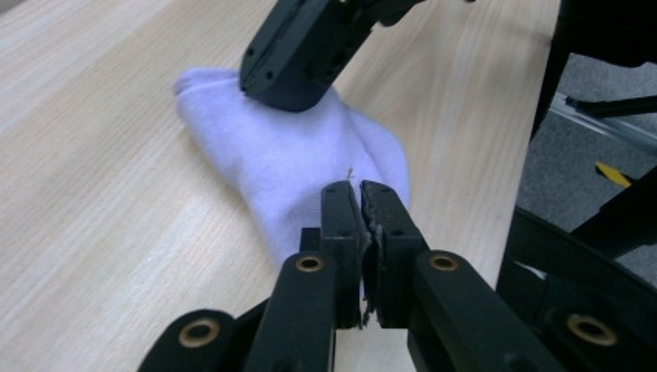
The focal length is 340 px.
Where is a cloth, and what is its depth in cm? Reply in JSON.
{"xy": [281, 152], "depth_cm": 11.6}
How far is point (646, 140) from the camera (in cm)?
123.9
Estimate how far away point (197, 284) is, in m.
0.114
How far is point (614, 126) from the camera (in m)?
1.250
